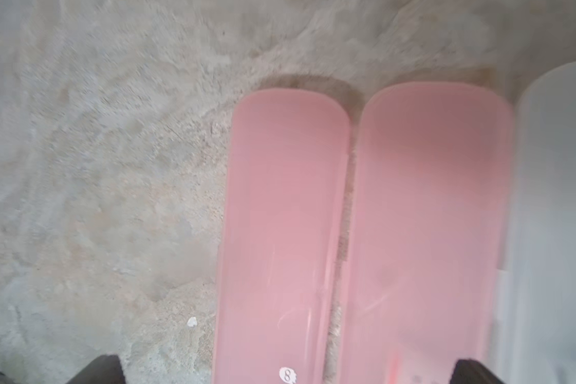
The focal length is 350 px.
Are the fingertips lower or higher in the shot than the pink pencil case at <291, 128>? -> lower
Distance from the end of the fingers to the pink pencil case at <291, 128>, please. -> 15 cm
